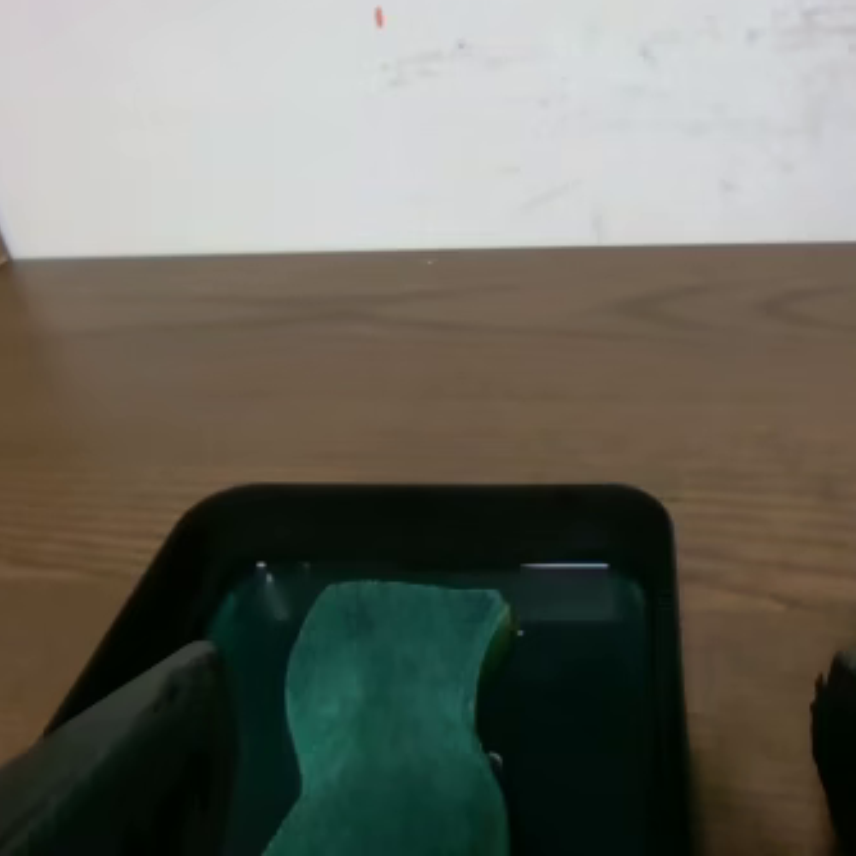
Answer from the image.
### You're trying to reach the green scouring cloth seen at (398,649). Move left or right?
left

